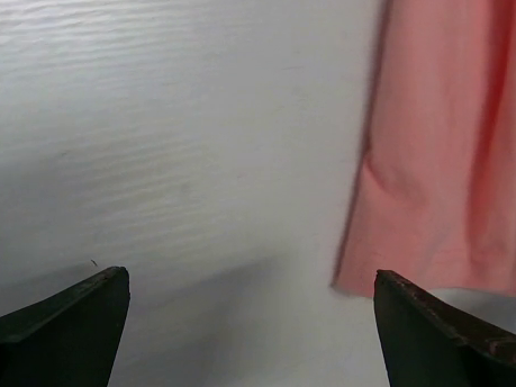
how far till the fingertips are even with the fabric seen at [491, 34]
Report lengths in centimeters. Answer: 15.0 centimeters
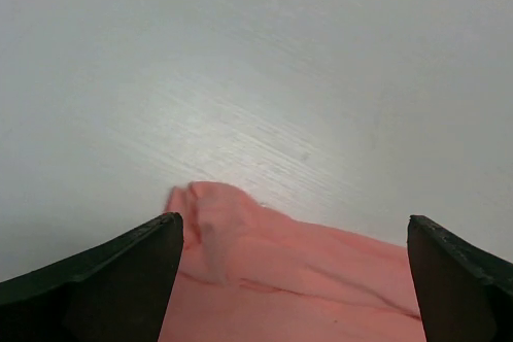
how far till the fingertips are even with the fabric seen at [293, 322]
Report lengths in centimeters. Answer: 3.4 centimeters
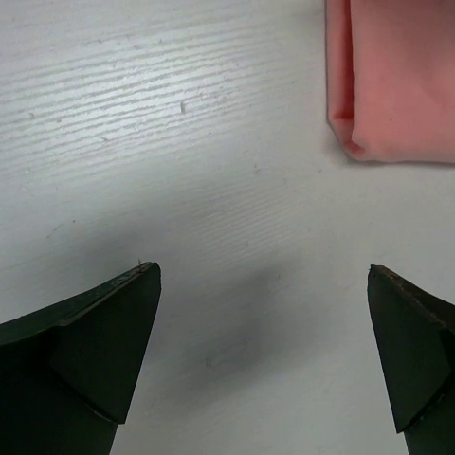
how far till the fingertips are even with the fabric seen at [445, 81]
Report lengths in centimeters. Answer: 11.9 centimeters
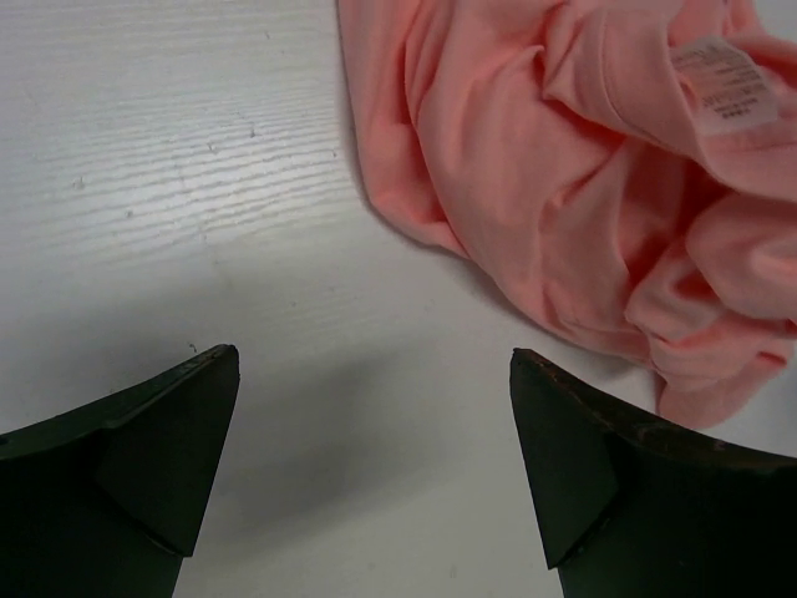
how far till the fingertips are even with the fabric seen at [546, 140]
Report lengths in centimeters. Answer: 8.5 centimeters
